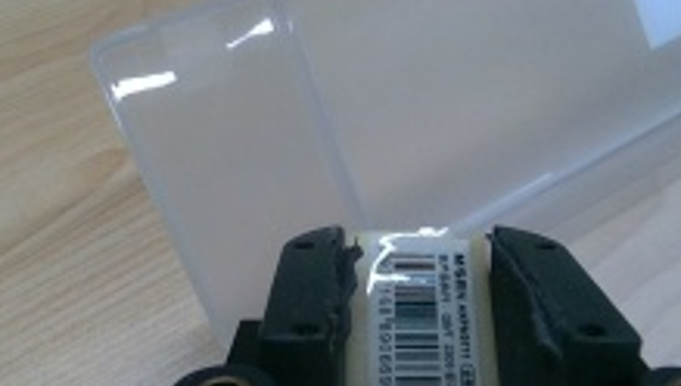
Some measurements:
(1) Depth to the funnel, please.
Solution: The camera can't see the funnel from here.
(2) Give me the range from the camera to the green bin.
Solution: I don't see a green bin.
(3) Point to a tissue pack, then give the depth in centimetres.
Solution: I don't see any tissue pack in this image.
